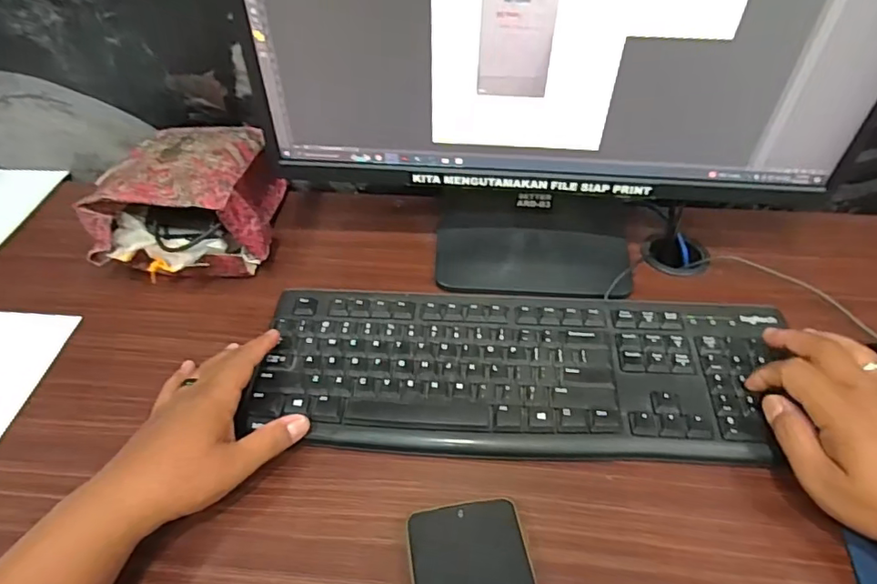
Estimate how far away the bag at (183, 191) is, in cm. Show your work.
Endpoints: (76, 203), (283, 203)
Actual size ≈ 20.6 cm
Apparent size = 283 − 76 = 207 px
Focal length ≈ 530 px
Distance from the camera = focal length × actual size ÷ apparent size = 530 × 20.6 ÷ 207 = 52.7 cm
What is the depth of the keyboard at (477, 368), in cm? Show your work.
Endpoints: (240, 400), (763, 418)
Actual size ≈ 42.4 cm
Apparent size = √((763 − 240)² + (418 − 400)²) = 523 px
Distance from the camera = focal length × actual size ÷ apparent size = 530 × 42.4 ÷ 523 = 43.0 cm
